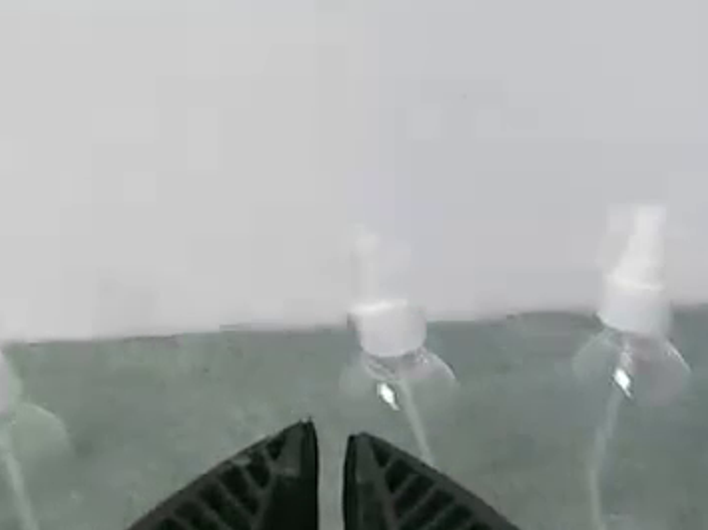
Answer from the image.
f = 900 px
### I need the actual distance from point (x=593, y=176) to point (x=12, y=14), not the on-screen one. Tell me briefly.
Point (x=12, y=14) lies at a distance from point (x=593, y=176) of about 28.4 centimeters.

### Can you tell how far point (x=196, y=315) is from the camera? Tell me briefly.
The depth of point (x=196, y=315) is 49.2 centimeters.

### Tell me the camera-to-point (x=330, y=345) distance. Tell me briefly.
In this image, the depth of point (x=330, y=345) is roughly 45.8 centimeters.

